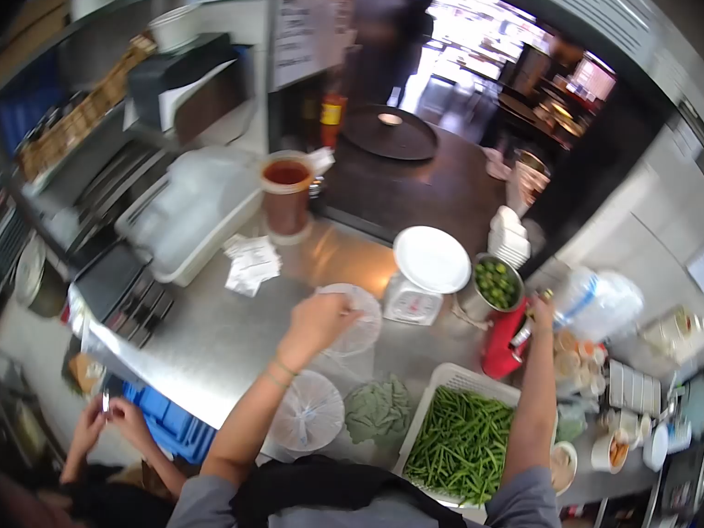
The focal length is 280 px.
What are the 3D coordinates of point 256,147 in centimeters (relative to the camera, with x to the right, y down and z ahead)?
(-25.2, -30.1, 66.4)

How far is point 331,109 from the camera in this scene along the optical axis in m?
0.753

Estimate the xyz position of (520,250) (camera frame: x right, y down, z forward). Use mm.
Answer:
(432, -37, 638)

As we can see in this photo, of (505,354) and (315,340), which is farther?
(505,354)

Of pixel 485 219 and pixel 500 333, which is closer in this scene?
pixel 500 333

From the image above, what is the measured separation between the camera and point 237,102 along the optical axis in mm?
536

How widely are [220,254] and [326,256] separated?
0.889ft

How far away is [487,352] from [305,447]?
48.2cm

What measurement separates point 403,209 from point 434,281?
0.338 m

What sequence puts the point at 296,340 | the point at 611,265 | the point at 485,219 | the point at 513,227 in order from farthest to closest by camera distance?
1. the point at 485,219
2. the point at 513,227
3. the point at 611,265
4. the point at 296,340

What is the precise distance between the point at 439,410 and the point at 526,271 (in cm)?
41.8

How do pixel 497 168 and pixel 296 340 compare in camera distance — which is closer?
pixel 296 340

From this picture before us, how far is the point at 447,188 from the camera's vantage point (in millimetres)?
880

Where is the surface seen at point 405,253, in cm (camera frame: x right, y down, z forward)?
(10.5, -2.1, 55.2)

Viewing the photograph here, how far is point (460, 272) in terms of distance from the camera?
1.792ft

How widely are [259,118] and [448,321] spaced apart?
71.3 cm

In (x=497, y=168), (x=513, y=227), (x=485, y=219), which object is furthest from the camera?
(x=497, y=168)

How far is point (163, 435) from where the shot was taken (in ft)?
2.332

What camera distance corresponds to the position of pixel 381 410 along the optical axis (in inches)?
20.24

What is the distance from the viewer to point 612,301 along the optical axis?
0.482 metres

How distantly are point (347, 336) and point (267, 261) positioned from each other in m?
0.283

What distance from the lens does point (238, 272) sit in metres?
0.637

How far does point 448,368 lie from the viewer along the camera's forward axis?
513 mm
